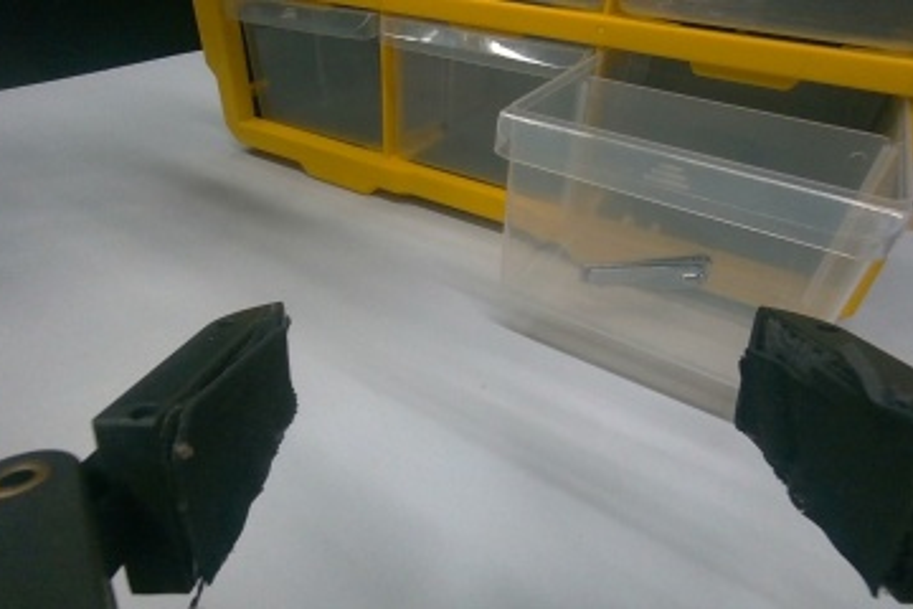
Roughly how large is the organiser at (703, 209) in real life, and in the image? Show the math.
Real span ≈ 11.5 cm
Edges: (507, 206), (873, 265)
Span in pixels = √((873 - 507)² + (265 - 206)²) = 371 px
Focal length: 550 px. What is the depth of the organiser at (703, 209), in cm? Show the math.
Distance = focal length × real span / span in pixels = 550 × 11.5 / 371 = 17.0 cm
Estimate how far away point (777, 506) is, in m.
0.184
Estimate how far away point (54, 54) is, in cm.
53.5
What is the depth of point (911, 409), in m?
0.062
